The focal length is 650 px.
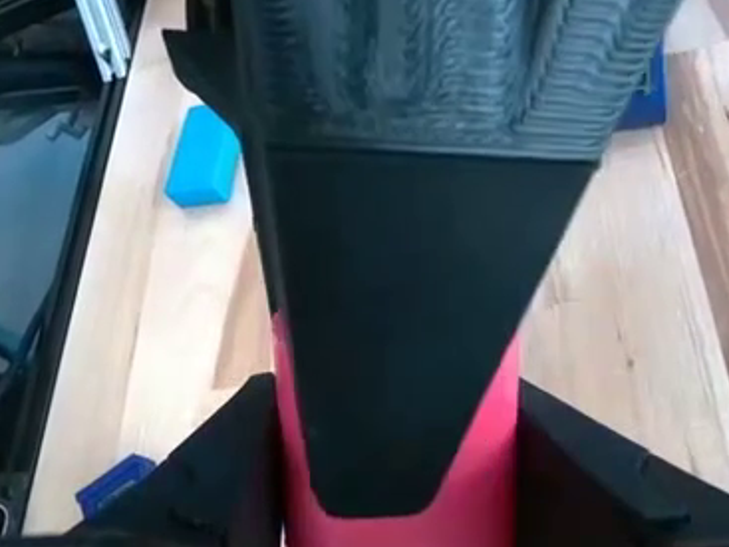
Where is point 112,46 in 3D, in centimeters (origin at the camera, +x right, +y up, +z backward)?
(-18.0, 16.2, -45.3)

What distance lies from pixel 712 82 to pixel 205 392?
0.265 m

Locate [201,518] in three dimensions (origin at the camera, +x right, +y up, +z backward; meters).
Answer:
(-0.016, -0.023, -0.060)

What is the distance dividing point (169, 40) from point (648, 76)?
0.223 meters

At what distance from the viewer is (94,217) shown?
395 millimetres

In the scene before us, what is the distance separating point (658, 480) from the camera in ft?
0.227

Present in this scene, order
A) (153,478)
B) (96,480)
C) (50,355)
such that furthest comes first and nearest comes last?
(50,355)
(96,480)
(153,478)

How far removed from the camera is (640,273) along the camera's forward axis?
0.255 metres

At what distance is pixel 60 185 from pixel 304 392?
2003 mm

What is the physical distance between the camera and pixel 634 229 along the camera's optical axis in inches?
10.42

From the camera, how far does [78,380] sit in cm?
33.7

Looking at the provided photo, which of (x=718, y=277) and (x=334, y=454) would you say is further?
(x=718, y=277)

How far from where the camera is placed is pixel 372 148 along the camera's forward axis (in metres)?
0.054

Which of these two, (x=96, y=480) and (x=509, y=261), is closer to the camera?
(x=509, y=261)

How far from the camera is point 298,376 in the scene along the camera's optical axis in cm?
6.4

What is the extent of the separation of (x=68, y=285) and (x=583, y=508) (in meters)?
0.365

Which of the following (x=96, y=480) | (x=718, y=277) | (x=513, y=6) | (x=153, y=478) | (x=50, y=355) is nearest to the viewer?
(x=513, y=6)

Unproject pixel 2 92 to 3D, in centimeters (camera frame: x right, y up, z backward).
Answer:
(-69.3, 34.6, -120.2)

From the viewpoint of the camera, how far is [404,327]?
2.46 inches

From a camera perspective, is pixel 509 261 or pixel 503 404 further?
pixel 503 404

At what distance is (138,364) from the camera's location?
32.7 centimetres

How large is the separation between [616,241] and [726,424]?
3.17 inches

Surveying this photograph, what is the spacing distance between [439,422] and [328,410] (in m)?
0.012
